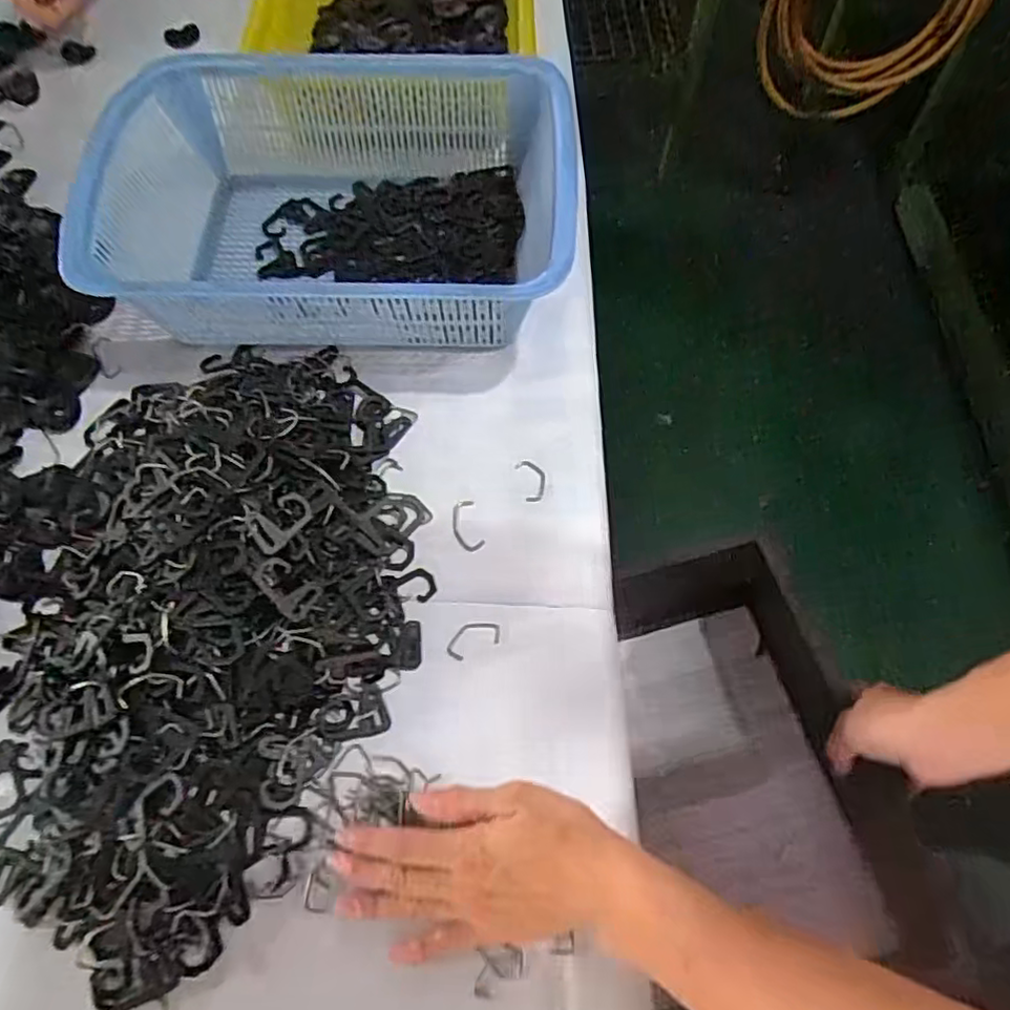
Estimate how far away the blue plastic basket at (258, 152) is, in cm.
53.8
